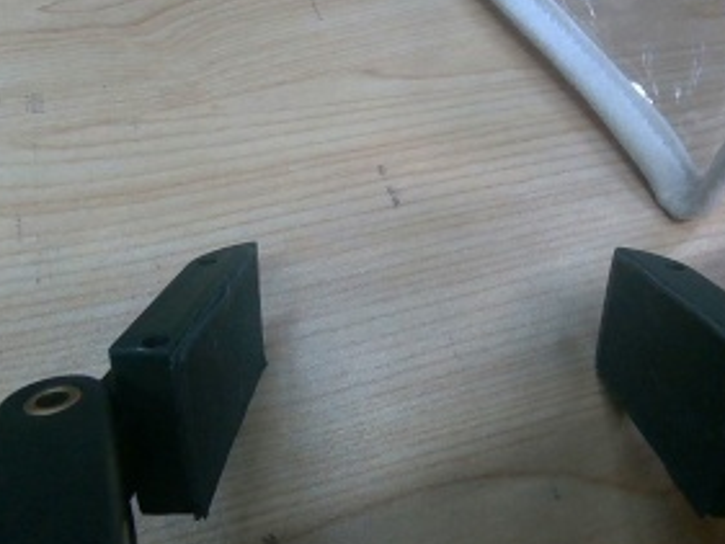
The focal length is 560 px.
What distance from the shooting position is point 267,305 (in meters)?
0.113

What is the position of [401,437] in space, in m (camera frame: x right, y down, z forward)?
(0.007, 0.030, 0.101)

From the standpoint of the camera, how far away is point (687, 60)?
0.142 metres

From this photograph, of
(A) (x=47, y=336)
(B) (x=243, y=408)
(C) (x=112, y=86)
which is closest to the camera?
(B) (x=243, y=408)

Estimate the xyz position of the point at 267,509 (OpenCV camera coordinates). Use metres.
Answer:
(-0.016, 0.040, 0.096)

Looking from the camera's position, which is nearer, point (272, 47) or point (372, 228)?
point (372, 228)

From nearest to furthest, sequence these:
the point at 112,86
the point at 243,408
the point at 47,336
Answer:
the point at 243,408
the point at 47,336
the point at 112,86

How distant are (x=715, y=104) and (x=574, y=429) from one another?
93 mm

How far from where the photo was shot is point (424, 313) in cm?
11.1

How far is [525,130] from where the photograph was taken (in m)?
0.132

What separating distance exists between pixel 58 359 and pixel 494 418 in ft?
0.272

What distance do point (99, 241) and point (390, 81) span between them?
0.255 ft

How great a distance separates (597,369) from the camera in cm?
10.5

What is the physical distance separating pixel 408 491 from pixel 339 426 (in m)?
0.017

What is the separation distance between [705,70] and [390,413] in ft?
0.393

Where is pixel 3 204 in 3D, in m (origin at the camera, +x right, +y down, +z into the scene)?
(-0.079, -0.015, 0.125)

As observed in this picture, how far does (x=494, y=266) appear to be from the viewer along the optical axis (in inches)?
4.56

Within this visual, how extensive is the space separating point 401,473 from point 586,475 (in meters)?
0.033

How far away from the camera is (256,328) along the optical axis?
3.89 inches

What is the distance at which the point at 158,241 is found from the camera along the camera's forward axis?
12.0 centimetres

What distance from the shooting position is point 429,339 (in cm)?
10.9

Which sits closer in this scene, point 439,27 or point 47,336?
point 47,336
